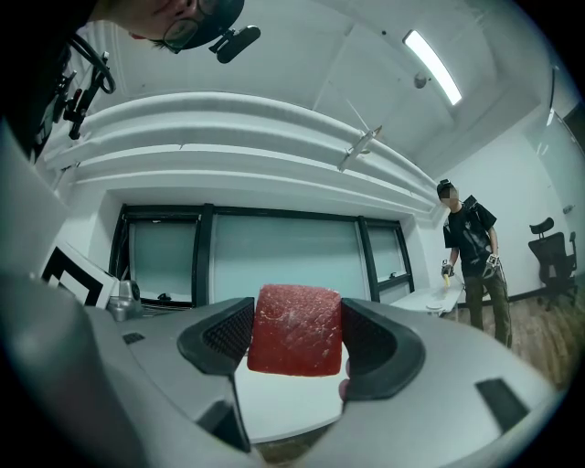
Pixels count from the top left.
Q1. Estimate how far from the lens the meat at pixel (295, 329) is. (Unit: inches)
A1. 3.2 inches

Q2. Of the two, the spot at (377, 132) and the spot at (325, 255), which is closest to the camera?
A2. the spot at (377, 132)

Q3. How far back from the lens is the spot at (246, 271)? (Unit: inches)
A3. 43.2 inches

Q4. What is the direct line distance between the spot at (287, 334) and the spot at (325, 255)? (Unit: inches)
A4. 53.8 inches

